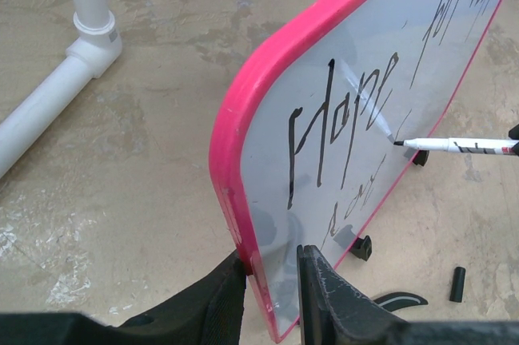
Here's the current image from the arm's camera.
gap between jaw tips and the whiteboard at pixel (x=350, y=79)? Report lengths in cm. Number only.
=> 7.7
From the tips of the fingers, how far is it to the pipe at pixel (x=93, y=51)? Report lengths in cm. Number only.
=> 29.1
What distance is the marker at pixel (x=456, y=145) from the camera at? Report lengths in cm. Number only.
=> 23.1
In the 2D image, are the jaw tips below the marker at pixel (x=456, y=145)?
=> yes
